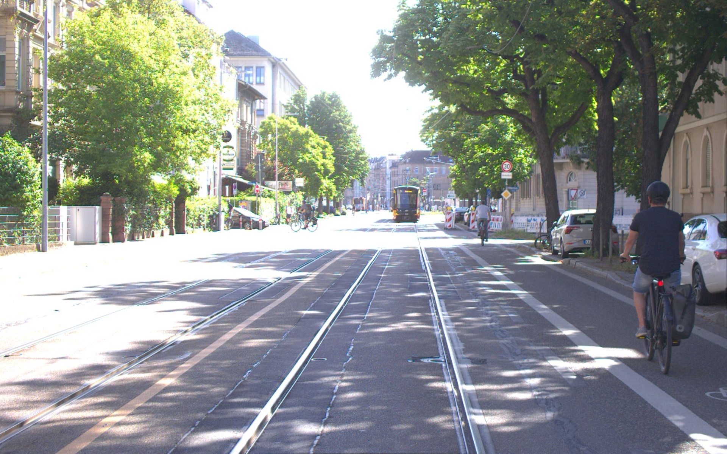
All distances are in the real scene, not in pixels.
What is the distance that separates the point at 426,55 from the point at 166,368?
36.3 meters

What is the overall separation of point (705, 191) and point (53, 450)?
37657 millimetres

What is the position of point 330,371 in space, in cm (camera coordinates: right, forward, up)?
(-28, 1211, -138)

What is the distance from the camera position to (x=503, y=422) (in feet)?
30.8

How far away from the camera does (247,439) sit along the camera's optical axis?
28.6 feet

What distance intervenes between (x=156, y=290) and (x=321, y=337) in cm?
842

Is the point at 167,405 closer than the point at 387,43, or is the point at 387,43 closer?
the point at 167,405

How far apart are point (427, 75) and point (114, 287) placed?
27615 mm

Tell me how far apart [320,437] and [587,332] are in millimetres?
8101

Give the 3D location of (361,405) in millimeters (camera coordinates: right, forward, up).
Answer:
(-1, 10139, -1426)

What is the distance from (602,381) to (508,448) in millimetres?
3550

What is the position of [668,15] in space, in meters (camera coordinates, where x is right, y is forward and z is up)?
(6.13, 25.83, 4.10)

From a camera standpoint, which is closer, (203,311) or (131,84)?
(203,311)

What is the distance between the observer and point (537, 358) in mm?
13368

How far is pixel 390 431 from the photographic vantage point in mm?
8916

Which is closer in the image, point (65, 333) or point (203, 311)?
point (65, 333)

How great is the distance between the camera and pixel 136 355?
13.4 metres

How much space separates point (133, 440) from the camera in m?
8.56

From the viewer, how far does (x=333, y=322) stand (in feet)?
55.9

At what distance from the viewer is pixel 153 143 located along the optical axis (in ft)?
162

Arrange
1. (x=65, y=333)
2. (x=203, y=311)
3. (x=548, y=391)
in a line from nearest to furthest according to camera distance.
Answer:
(x=548, y=391) → (x=65, y=333) → (x=203, y=311)

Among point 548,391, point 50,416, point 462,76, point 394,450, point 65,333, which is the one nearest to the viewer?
point 394,450

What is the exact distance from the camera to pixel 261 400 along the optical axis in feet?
33.9
